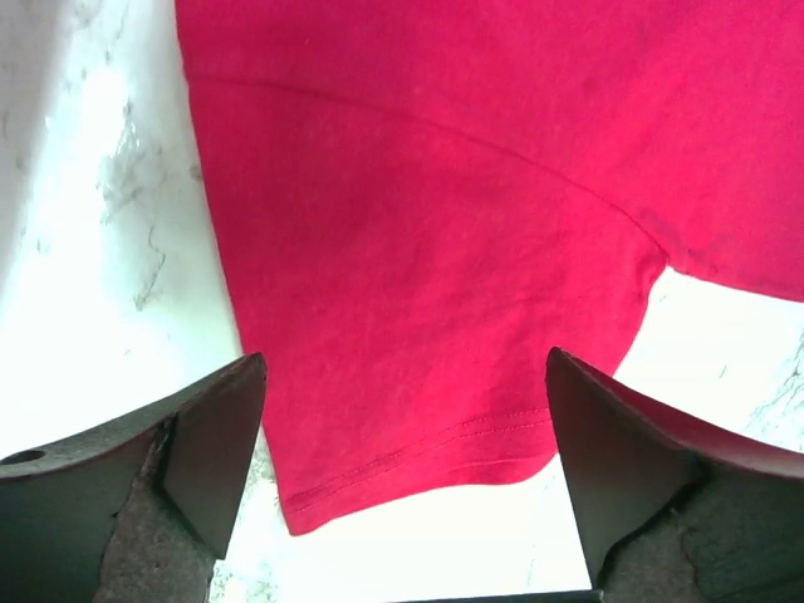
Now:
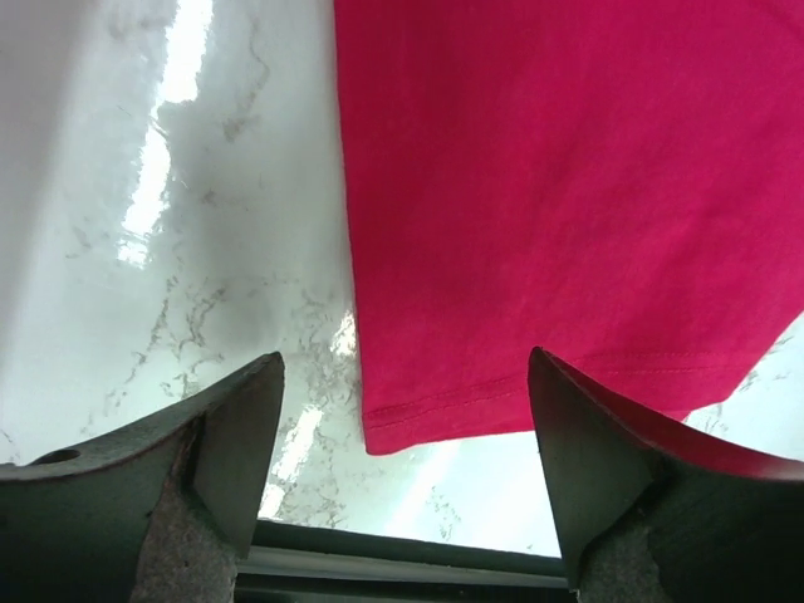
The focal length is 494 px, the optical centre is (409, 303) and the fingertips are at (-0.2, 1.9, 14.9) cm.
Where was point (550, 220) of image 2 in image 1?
[409, 326]
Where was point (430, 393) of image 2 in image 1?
[336, 475]
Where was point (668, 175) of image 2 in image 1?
[493, 280]
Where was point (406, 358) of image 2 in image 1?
[310, 449]
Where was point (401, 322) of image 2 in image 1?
[301, 422]
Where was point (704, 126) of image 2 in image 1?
[510, 242]
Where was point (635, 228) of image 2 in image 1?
[477, 321]
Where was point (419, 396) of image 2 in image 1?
[327, 479]
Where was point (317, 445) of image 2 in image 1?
[245, 536]
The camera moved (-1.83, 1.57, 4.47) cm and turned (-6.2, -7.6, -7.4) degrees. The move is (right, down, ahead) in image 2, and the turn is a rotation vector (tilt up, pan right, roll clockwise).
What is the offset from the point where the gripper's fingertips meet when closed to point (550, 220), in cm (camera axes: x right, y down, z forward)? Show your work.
In image 1: (409, 326)
Lens distortion: small
Corrected for the turn = (409, 326) rotated by (6.2, 7.6, 7.4) degrees = (475, 277)
Disparity in x = 475 − 550 = -75 px
Pixels from centre = 475 − 409 = 66 px
Depth = (focal length × move right − pixels from centre × move ahead) ÷ disparity = (494 × (-1.83) − 66 × 4.47) ÷ (-75) = (-904.02 − 295.02) ÷ (-75) = -1199.04 ÷ (-75) = 16.0 cm
Right of the camera = (x − centre x) × depth ÷ focal length = (550 − 409) × 16.0 ÷ 494 = 4.6 cm
Down from the camera = (y − centre y) × depth ÷ focal length = (220 − 303) × 16.0 ÷ 494 = -2.7 cm
Offset = (right, down, depth) − fingertips = (4.6, -2.7, 16.0) − (-0.2, 1.9, 14.9) = (4.8, -4.6, 1.1) cm
Would the fingertips close on that exact spot? no
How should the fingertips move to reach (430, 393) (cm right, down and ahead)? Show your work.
In image 1: (336, 475)
Lens distortion: small
Corrected for the turn = (336, 475) rotated by (6.2, 7.6, 7.4) degrees = (386, 409)
Disparity in x = 386 − 430 = -44 px
Pixels from centre = 386 − 409 = -23 px
Depth = (focal length × move right − pixels from centre × move ahead) ÷ disparity = (494 × (-1.83) − (-23) × 4.47) ÷ (-44) = (-904.02 − (-102.81)) ÷ (-44) = -801.21 ÷ (-44) = 18.2 cm
Right of the camera = (x − centre x) × depth ÷ focal length = (430 − 409) × 18.2 ÷ 494 = 0.8 cm
Down from the camera = (y − centre y) × depth ÷ focal length = (393 − 303) × 18.2 ÷ 494 = 3.3 cm
Offset = (right, down, depth) − fingertips = (0.8, 3.3, 18.2) − (-0.2, 1.9, 14.9) = (1.0, 1.4, 3.3) cm
Would the fingertips close on that exact spot? no
